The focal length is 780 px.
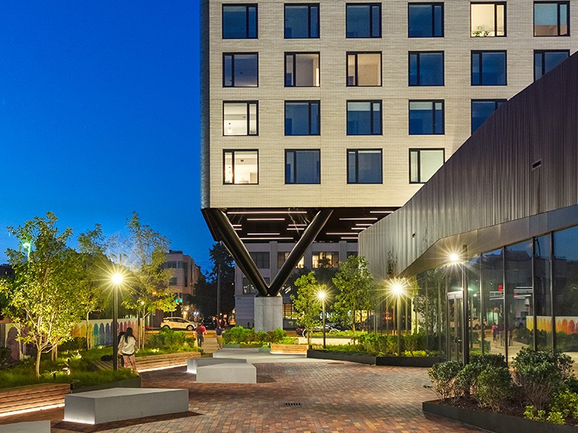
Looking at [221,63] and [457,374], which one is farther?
[221,63]

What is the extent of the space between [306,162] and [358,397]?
63.2 ft

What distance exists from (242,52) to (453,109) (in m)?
10.4

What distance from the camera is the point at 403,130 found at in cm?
3712

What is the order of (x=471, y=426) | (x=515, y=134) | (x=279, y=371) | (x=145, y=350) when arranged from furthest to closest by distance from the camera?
(x=145, y=350) → (x=279, y=371) → (x=515, y=134) → (x=471, y=426)

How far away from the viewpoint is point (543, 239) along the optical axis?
18.0 m

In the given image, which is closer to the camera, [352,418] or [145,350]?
[352,418]

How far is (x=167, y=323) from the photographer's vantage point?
7196cm

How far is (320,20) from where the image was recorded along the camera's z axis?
122 ft

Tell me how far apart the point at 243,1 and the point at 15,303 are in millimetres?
21586

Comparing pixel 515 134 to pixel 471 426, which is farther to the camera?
pixel 515 134

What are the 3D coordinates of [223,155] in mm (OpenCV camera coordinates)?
(-3130, -2912, 36729)

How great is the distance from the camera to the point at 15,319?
21.4 metres

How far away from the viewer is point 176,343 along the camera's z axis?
1391 inches

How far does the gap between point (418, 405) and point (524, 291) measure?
4211mm

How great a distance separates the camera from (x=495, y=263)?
70.5 feet

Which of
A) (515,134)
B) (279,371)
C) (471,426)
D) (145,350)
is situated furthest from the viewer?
(145,350)

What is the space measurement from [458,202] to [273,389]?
8.59 metres

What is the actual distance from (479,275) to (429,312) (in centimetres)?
886

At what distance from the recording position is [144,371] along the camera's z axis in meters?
27.2

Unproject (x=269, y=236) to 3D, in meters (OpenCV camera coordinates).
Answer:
(-1.58, 1.59, 60.83)

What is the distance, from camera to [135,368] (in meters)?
26.4

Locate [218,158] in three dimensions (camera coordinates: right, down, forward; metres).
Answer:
(-3.38, -2.72, 36.65)
